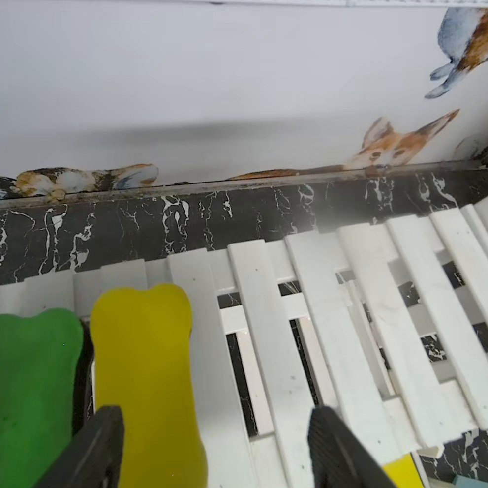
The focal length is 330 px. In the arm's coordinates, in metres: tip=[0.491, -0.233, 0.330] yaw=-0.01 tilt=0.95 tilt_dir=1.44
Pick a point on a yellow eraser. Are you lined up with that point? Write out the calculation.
Yellow eraser: pixel (148, 398)
Going straight down, the gripper lands at: (202, 422)
Gap right in the image ≈ -0.021 m
Gap up in the image ≈ 0.008 m
Image right, in the arm's axes = (cos(yaw), sin(yaw)) = (cos(-0.01), sin(-0.01)) = (1.000, -0.010)
Image up, in the arm's axes = (-sin(yaw), cos(yaw)) = (0.010, 1.000)
Move = gap right · image right + gap up · image up = -0.021 · (1.000, -0.010) + 0.008 · (0.010, 1.000) = (-0.021, 0.008) m
Goal = tip + move = (0.491, -0.233) + (-0.021, 0.008) = (0.470, -0.225) m
Length of the move = √((-0.021)² + 0.008²) = 0.022 m
Lined up (within 0.02 m)? 0.022 ≥ 0.02, so no
